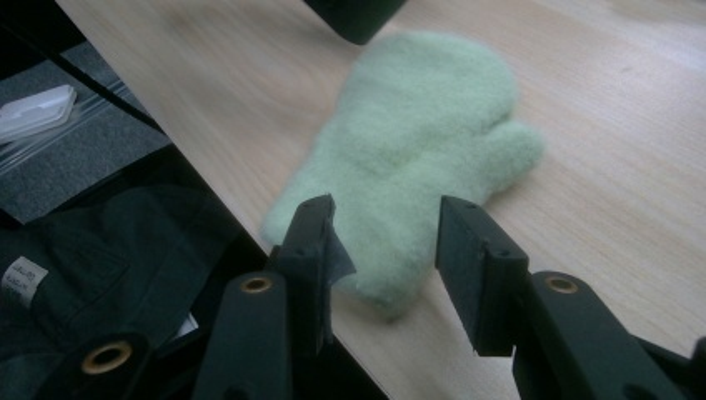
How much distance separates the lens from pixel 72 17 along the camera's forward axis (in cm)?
23.7

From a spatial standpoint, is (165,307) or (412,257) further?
(165,307)

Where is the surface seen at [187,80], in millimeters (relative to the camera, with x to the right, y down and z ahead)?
(-89, -64, 194)

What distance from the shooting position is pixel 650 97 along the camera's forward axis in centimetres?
15.6

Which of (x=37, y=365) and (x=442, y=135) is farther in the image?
(x=37, y=365)

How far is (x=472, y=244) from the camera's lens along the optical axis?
0.07 meters

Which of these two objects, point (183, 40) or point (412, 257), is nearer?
point (412, 257)

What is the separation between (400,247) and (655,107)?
0.460 ft

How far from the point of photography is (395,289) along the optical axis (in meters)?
0.10

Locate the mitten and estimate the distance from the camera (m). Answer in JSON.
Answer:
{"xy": [425, 125], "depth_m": 0.123}

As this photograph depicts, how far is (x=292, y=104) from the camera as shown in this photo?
6.96 inches

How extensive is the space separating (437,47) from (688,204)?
0.357 ft

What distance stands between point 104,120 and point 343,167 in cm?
123.8

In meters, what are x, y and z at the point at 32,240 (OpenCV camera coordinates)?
(-0.244, 0.031, 0.274)

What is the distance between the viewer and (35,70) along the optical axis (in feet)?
3.97

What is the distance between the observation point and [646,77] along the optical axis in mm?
162

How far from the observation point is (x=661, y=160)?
14.0 cm

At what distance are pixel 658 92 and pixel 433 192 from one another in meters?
0.13
